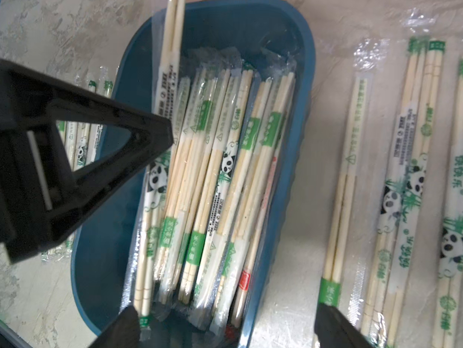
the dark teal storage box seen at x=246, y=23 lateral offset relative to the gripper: 12 mm to the right
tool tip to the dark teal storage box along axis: 155 mm
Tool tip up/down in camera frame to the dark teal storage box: up
